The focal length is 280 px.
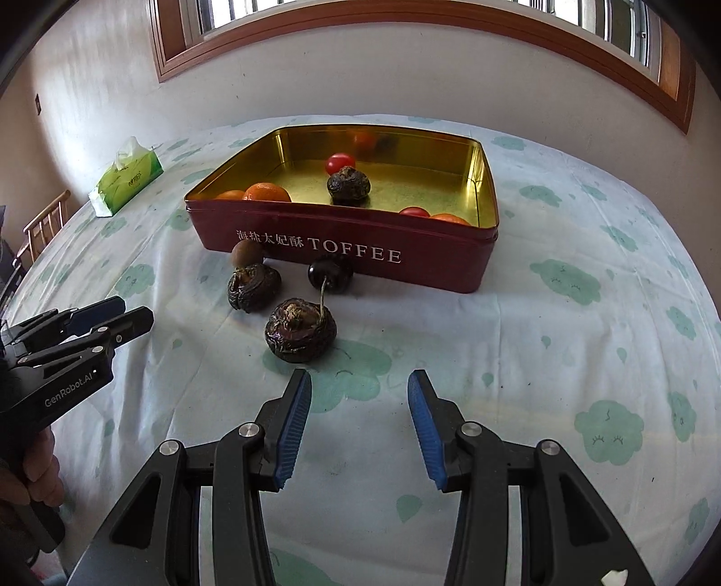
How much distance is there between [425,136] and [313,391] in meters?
0.267

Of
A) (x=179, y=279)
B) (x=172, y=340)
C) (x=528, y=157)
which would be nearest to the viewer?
(x=172, y=340)

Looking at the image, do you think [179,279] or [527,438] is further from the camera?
[179,279]

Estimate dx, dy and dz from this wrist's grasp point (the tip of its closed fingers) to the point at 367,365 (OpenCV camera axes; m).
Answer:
(0.003, -0.005, 0.017)

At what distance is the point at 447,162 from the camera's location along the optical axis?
0.869 feet

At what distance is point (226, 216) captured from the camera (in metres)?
0.179

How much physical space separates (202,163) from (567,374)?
1.767 ft

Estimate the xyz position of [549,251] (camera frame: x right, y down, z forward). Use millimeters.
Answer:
(164, -48, 197)

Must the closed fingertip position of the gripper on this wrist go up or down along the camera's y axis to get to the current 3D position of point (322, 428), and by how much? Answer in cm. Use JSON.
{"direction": "down", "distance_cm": 2.3}

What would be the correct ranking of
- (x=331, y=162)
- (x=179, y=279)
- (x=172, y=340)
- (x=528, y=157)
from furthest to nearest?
(x=528, y=157)
(x=331, y=162)
(x=179, y=279)
(x=172, y=340)

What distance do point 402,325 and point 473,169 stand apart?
20.5 centimetres

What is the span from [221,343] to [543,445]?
172 mm

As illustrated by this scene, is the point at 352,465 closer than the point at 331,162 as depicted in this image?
Yes

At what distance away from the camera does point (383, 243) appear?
0.530ft

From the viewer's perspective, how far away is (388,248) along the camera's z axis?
163 millimetres

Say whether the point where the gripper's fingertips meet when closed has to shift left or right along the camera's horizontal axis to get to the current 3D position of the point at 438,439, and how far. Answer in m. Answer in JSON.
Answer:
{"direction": "right", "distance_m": 0.022}

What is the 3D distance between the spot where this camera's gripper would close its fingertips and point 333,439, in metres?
0.031

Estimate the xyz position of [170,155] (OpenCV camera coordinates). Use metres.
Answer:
(-0.427, -0.341, 0.450)

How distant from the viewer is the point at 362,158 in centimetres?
29.3

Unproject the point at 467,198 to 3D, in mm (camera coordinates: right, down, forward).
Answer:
(107, -106, 244)

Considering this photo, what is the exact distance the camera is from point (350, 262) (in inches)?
6.92

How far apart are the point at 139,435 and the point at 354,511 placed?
0.442 ft

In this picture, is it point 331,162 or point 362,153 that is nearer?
point 331,162

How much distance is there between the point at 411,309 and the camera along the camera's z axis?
0.550ft

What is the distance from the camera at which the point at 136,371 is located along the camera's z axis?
14.3cm

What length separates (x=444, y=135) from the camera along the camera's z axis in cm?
24.1

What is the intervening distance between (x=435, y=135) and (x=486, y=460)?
0.956 feet
